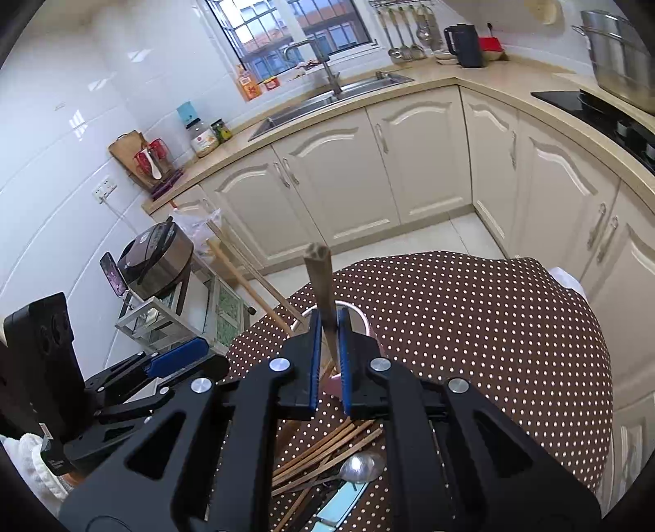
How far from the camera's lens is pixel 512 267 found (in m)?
0.293

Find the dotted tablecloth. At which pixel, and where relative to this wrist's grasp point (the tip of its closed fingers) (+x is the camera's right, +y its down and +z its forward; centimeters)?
(470, 327), offset (17.3, 5.7, 13.8)

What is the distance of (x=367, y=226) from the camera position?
52.53 inches

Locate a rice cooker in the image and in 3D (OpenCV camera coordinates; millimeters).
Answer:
(157, 257), at (-607, 19, 741)

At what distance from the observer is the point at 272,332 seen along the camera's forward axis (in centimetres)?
37.8

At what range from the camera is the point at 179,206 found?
1.167 metres

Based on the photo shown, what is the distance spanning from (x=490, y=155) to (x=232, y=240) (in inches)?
53.54

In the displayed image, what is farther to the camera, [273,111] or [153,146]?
[273,111]

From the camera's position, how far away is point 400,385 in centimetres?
6.7

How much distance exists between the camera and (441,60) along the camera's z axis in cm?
99.4

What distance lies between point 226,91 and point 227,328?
4.531 feet

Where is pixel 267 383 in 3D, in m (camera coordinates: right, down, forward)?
(-0.019, 0.040, 0.067)

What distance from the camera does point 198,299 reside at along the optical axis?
39.89 inches

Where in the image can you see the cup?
(367, 329)

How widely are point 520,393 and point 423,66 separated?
1540 millimetres

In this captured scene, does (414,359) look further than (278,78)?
No

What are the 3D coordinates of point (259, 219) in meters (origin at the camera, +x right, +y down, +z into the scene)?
(-0.366, -0.172, 1.271)

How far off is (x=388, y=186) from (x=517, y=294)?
971mm

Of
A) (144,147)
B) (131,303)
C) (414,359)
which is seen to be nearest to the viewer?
(414,359)

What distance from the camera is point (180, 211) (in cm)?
117.5
